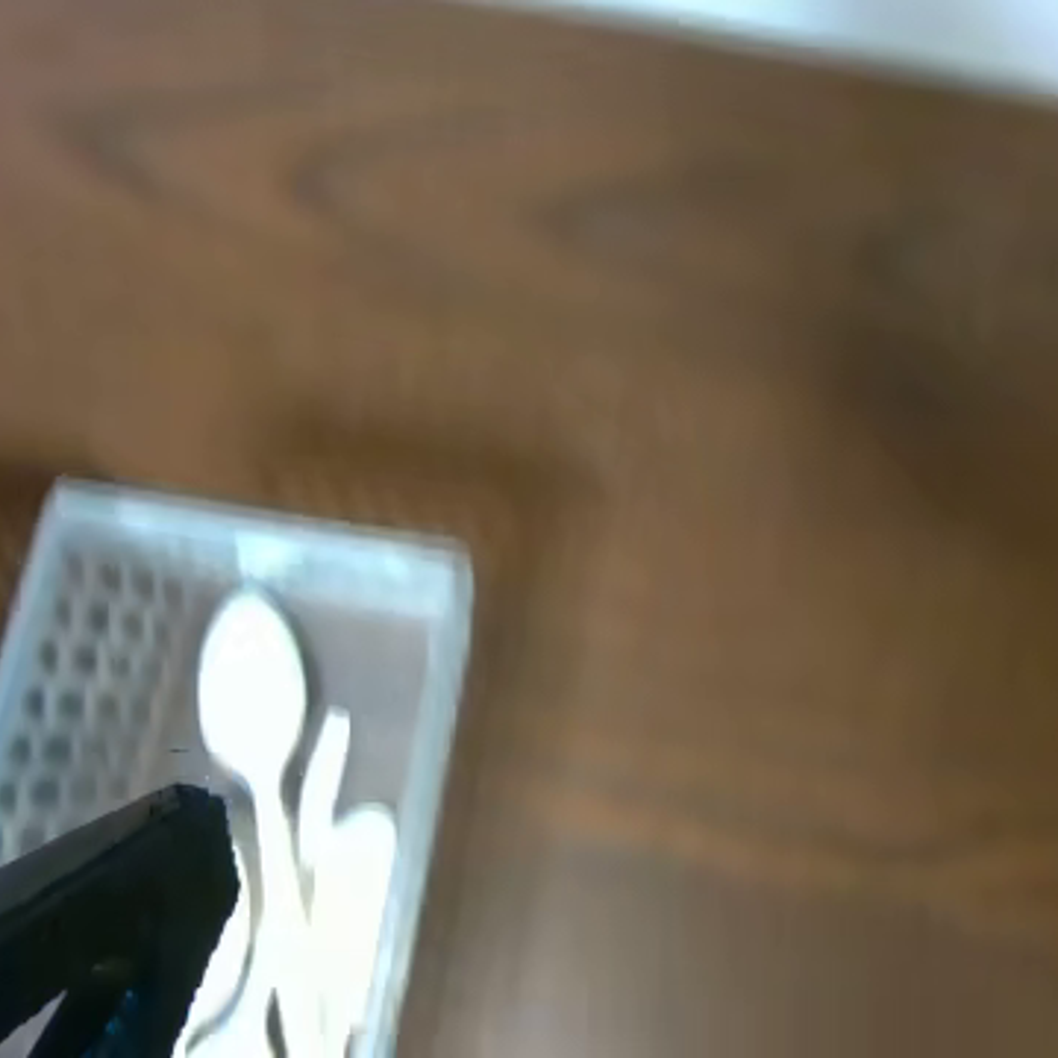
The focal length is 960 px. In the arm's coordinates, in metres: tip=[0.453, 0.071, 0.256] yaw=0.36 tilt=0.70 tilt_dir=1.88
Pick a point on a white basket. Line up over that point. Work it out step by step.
White basket: at (95, 589)
Going straight down, the gripper lands at: (637, 811)
Offset right in the picture ≈ -0.170 m
Offset up in the picture ≈ 0.065 m
Picture right, in the arm's axes = (cos(yaw), sin(yaw)) = (cos(0.36), sin(0.36)) = (0.936, 0.352)
Picture up, in the arm's axes = (-sin(yaw), cos(yaw)) = (-0.352, 0.936)
Move = offset right · picture right + offset up · picture up = -0.170 · (0.936, 0.352) + 0.065 · (-0.352, 0.936) = (-0.182, 0.001) m
Target = tip + move = (0.453, 0.071) + (-0.182, 0.001) = (0.271, 0.072) m
Distance to move = √((-0.182)² + 0.001²) = 0.182 m
Lined up before the move (within 0.02 m)? 0.182 ≥ 0.02, so no
